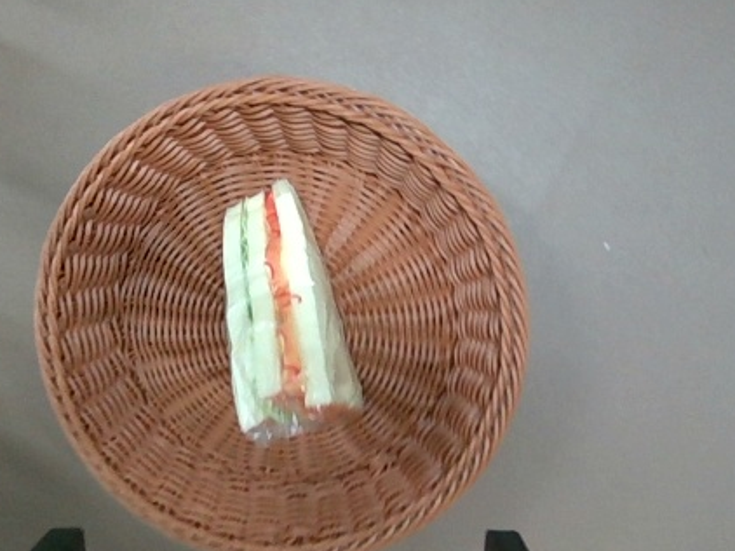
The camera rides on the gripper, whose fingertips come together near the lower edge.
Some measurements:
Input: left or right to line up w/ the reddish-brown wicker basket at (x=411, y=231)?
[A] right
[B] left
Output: A
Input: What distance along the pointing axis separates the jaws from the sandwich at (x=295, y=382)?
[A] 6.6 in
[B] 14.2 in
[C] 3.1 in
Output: A
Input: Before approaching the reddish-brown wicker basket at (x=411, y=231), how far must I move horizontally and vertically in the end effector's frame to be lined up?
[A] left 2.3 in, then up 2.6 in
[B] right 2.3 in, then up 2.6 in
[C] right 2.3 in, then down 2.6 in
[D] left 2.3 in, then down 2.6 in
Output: B
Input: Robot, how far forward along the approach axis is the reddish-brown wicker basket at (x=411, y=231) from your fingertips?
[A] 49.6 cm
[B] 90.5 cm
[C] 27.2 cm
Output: C
